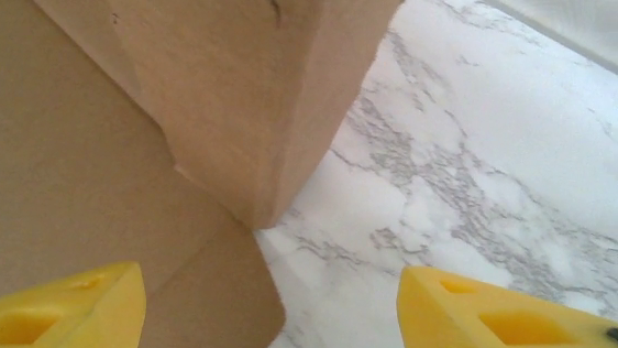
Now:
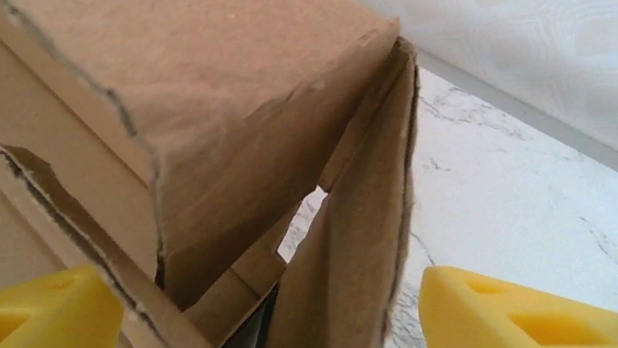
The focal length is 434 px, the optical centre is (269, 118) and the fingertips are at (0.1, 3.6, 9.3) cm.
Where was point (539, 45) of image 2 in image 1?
out of view
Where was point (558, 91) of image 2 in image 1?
[570, 9]
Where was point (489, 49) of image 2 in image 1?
out of view
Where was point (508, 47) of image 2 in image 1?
out of view
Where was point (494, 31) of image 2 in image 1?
out of view
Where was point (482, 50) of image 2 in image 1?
out of view
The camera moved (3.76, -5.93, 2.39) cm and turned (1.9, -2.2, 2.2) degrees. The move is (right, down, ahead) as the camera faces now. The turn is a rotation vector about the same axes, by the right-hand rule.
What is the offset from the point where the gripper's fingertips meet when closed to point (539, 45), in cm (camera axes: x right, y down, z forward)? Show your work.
Same point in image 1: out of view, so can't triangulate
Depth ≈ 26.5 cm
Right of the camera ≈ 16.7 cm
Down from the camera ≈ -4.5 cm
From the fingertips = (right, down, depth) - fingertips = (16.7, -4.5, 26.5) - (0.1, 3.6, 9.3) = (16.6, -8.1, 17.2) cm
Between the fingers? no
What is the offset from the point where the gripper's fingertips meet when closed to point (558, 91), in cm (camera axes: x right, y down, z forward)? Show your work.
Same point in image 1: (570, 9)
Lens distortion: small
With the camera's turn undone = (570, 9) rotated by (-1.9, 2.2, -2.2) degrees = (588, 9)
Disparity in y = 9 - 91 = -82 px
Pixels from centre = 9 - 118 = -109 px
Depth = (focal length * move down - pixels from centre * move ahead) / disparity = (434 * (-5.93) - (-109) * 2.39) / (-82) = (-2573.62 - (-260.51)) / (-82) = -2313.11 / (-82) = 28.2 cm
Right of the camera ≈ 19.0 cm
Down from the camera ≈ -1.7 cm
From the fingertips = (right, down, depth) - fingertips = (19.0, -1.7, 28.2) - (0.1, 3.6, 9.3) = (18.9, -5.3, 18.9) cm
Between the fingers? no
